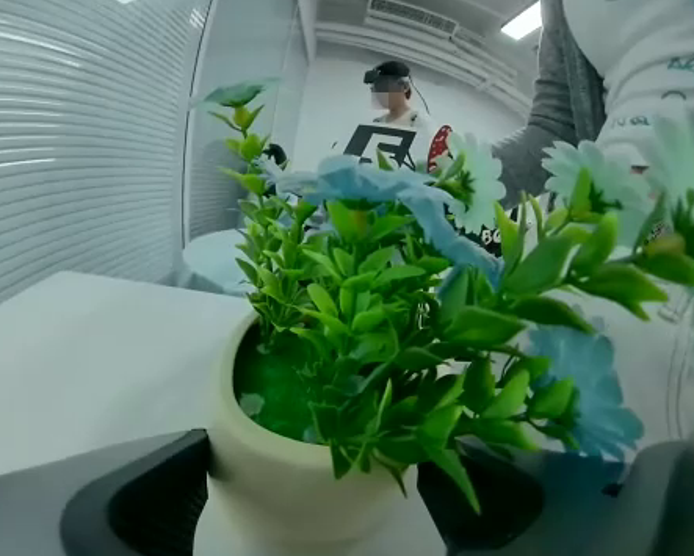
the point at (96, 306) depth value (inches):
7.6
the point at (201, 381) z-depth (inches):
6.0
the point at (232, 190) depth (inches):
44.6
